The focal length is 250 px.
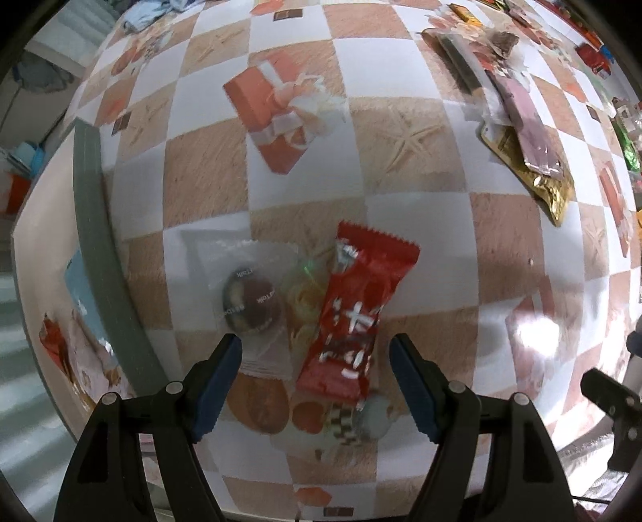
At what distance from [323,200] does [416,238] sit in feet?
0.189

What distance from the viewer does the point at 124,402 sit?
2.46 inches

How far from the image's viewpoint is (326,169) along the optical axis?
0.137 meters

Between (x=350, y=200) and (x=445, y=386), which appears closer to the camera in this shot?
(x=445, y=386)

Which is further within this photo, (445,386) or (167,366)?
(167,366)

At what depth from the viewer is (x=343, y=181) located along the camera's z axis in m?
0.137

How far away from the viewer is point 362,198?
136mm

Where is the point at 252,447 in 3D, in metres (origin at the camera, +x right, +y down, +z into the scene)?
(-0.049, 0.132, 0.150)

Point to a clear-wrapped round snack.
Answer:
(251, 301)

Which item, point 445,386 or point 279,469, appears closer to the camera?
point 445,386

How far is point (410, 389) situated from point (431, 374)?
1.3 centimetres

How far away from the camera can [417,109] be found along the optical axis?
0.424 ft

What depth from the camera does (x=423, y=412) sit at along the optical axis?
72 millimetres

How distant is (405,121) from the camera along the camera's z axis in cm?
13.2

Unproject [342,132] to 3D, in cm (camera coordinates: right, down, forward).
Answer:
(1.6, -8.8, 13.7)

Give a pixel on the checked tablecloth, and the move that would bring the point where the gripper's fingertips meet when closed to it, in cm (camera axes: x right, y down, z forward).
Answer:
(421, 229), offset (6.1, -6.0, 0.2)

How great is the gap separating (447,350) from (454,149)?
0.420ft

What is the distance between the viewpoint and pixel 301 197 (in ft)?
0.463

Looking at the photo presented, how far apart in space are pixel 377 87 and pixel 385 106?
0.056ft

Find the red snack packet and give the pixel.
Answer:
(356, 311)
